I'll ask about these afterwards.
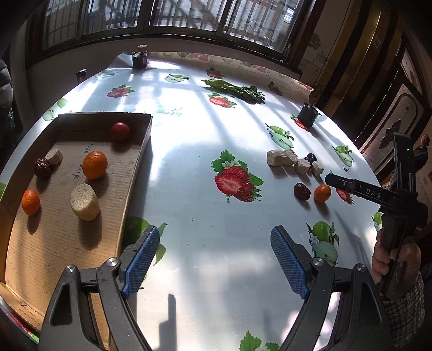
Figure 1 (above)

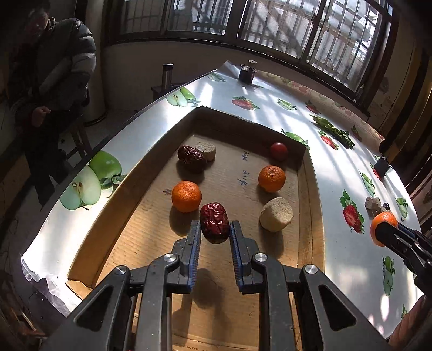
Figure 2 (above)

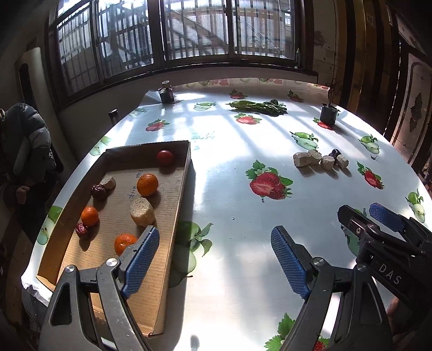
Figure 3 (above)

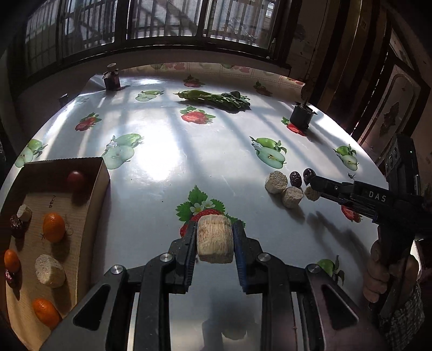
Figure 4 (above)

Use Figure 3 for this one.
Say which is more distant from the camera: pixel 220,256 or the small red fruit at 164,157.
the small red fruit at 164,157

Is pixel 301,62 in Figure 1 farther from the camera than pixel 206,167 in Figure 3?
yes

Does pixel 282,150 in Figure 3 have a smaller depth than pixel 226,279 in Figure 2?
no

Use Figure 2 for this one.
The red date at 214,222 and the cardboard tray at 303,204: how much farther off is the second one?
3.3 inches

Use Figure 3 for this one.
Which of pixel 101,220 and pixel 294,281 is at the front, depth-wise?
pixel 294,281

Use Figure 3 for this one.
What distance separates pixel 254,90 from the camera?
24.8 inches

